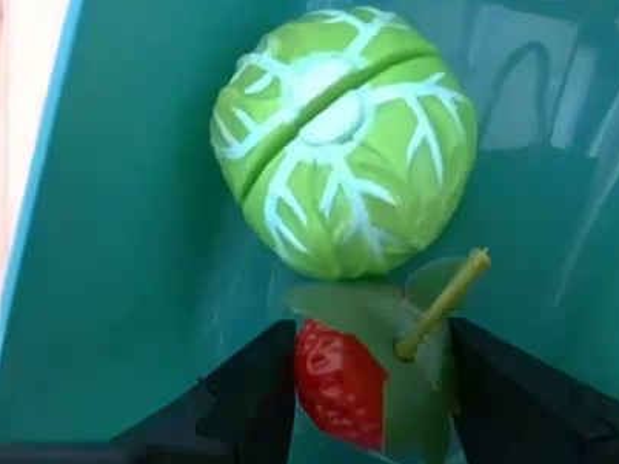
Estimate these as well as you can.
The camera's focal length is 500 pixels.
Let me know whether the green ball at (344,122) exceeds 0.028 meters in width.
yes
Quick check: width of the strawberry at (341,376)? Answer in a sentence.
I'd estimate 0.015 meters.
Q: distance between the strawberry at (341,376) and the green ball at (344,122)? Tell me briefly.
Somewhere around 0.042 meters.
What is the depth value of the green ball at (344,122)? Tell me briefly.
0.081 meters, roughly.
